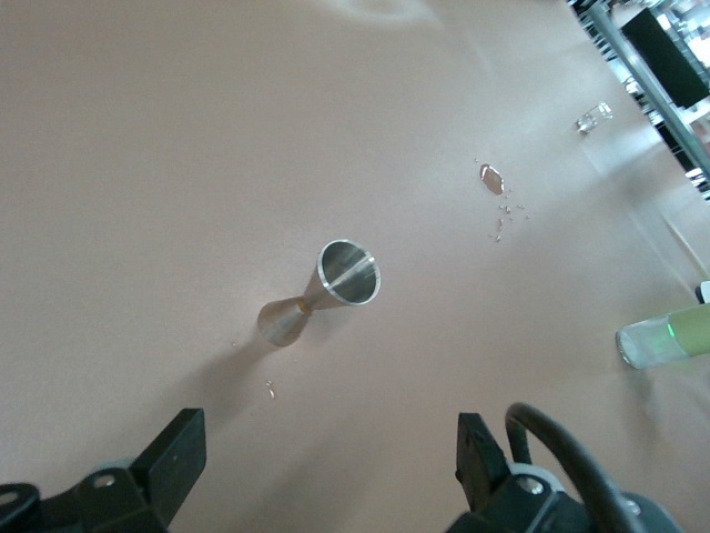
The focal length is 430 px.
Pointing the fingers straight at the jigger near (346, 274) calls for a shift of 0 in to the right and 2 in up.
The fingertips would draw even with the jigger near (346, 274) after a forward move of 6 in.
